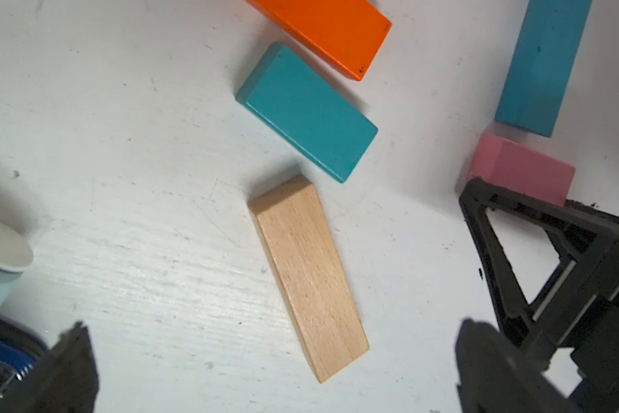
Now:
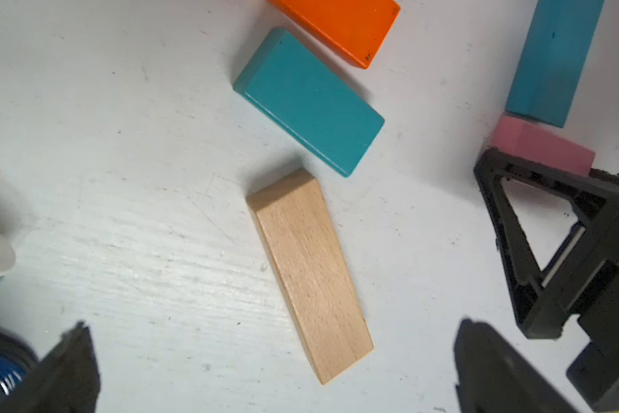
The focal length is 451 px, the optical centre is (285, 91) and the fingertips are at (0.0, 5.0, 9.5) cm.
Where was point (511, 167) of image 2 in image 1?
[496, 198]
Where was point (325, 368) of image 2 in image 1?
[322, 368]
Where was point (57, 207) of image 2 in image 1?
[71, 209]
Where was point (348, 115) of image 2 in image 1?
[343, 125]
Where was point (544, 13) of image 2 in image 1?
[530, 28]
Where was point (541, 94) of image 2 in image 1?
[528, 106]
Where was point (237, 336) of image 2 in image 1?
[238, 335]
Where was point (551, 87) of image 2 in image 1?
[537, 101]
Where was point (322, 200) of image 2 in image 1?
[319, 205]
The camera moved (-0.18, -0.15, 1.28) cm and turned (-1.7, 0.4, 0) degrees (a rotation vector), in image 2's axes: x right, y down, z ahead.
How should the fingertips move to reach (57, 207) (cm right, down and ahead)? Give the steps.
Match in image 1: (71, 209)
Lens distortion: small
With the camera's turn undone = (71, 209) rotated by (1.7, -0.4, 0) degrees = (69, 195)
Disparity in x = 69 - 57 = 12 px
Pixels from centre = 69 - 285 = -216 px
Depth = (focal length * move right - pixels from centre * move ahead) / disparity = (451 * (-0.18) - (-216) * 1.28) / 12 = (-81.18 - (-276.48)) / 12 = 195.3 / 12 = 16.3 cm
Right of the camera ~ -8.3 cm
Down from the camera ~ 3.9 cm
From the fingertips = (right, down, depth) - fingertips = (-8.3, 3.9, 16.3) - (0.0, 5.0, 9.5) = (-8.3, -1.1, 6.8) cm
Between the fingers? no
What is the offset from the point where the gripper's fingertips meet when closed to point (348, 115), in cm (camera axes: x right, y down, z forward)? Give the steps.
Match in image 1: (343, 125)
Lens distortion: small
With the camera's turn undone = (343, 125) rotated by (1.7, -0.4, 0) degrees = (340, 112)
Disparity in x = 340 - 348 = -8 px, too small to triangulate
Depth ~ 18.8 cm
Right of the camera = (x - centre x) * depth / focal length = (348 - 285) * 18.8 / 451 = 2.6 cm
Down from the camera = (y - centre y) * depth / focal length = (115 - 91) * 18.8 / 451 = 1.0 cm
From the fingertips = (right, down, depth) - fingertips = (2.6, 1.0, 18.8) - (0.0, 5.0, 9.5) = (2.6, -4.0, 9.3) cm
Between the fingers? no
